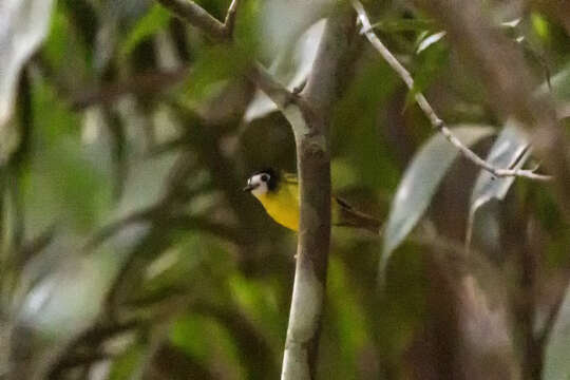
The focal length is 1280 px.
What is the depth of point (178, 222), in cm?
116.2
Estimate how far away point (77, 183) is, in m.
1.262
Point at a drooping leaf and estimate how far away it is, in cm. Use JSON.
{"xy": [423, 185], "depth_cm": 89.9}
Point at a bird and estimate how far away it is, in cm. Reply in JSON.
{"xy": [288, 202], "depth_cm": 97.1}
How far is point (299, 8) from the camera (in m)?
0.788
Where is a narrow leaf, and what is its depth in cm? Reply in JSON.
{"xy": [502, 159], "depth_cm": 86.9}
